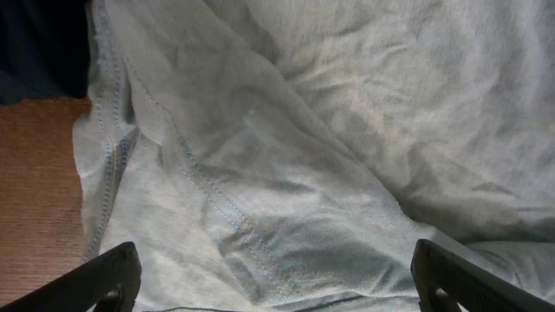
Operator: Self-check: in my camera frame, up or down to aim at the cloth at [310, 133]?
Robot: Up
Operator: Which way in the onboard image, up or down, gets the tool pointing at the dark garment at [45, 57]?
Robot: Up
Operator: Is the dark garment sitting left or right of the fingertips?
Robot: Left
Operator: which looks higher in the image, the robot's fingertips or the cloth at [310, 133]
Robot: The cloth at [310, 133]
